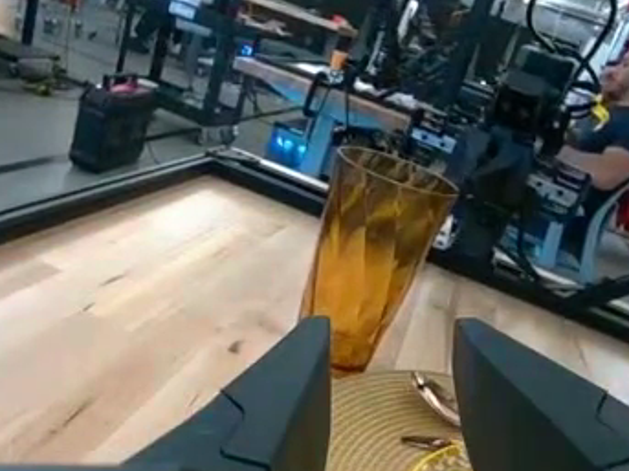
Determine the distance from the point at x=208, y=316 to the point at x=132, y=46. In centimeters, please. No need to be exact.
Answer:
398
What is the depth value of the point at x=90, y=105? In centimeters, please. No need to be exact.
Answer:
286
Is the point at x=132, y=46 nearer than 300 cm to the camera or not?
Answer:
no
Of the point at x=503, y=462 and the point at x=4, y=57, which is a longer way from the camera?
Answer:
point at x=4, y=57
what is distance between the point at x=154, y=206 and the point at x=6, y=312
In centimeters, please. No need to be exact.
Answer:
26
What's the range from the camera to the point at x=208, y=316? In centimeters, please. No need to be exact.
Answer:
47
From this vantage point, how far off is the point at x=6, y=312? In centimeters, please. No need to be exact.
Answer:
40
Checking: how far is the point at x=503, y=462 from the point at x=90, y=105? In centimeters, please. No need to be exact.
Answer:
305
